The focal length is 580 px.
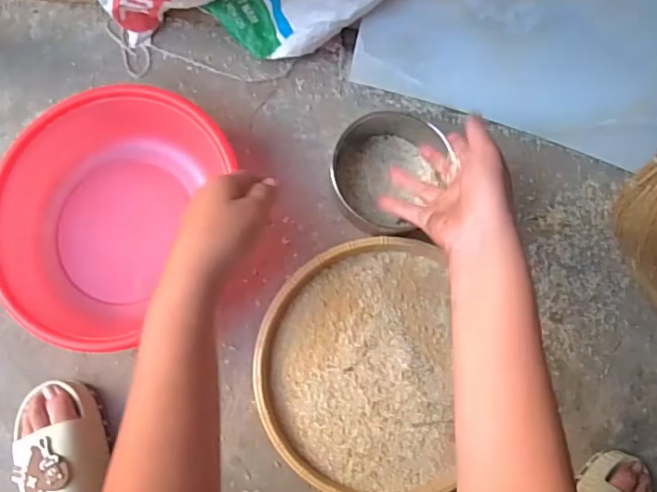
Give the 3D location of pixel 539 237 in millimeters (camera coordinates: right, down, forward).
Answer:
(235, -15, 611)

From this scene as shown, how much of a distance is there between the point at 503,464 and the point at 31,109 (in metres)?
0.62

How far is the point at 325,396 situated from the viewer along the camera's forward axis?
0.56 m

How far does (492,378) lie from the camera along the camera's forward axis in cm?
34.1

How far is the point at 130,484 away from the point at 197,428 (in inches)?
2.15

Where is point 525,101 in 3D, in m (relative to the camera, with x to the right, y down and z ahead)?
(0.220, -0.170, 0.610)

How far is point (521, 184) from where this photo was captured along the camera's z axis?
2.031ft

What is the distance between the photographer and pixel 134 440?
1.021 ft

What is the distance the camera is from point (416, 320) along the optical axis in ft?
1.90

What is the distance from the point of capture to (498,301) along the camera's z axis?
35.3cm

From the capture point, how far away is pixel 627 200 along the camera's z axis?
599 millimetres

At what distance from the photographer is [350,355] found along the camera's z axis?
1.859ft

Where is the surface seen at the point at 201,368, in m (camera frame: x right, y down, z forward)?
(-0.079, 0.075, 0.343)

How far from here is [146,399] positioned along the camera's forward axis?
32.3cm
